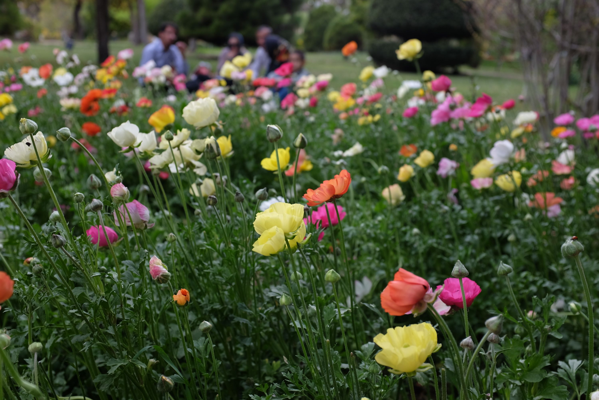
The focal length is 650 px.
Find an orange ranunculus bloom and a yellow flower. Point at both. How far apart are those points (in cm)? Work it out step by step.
Orange ranunculus bloom: at (403, 292), depth ≈ 82.4 cm
Yellow flower: at (406, 346), depth ≈ 82.0 cm
Difference across the image ≈ 6.7 cm
Depth difference = 82.4 - 82.0 = 0.4 cm
Total distance = √(difference across the image² + depth difference²) = √(6.7² + 0.4²) = 6.7 cm
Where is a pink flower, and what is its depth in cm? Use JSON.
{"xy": [456, 292], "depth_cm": 89.1}
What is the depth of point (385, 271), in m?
1.188
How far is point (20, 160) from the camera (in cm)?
92.6
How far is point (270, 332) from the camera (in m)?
1.049
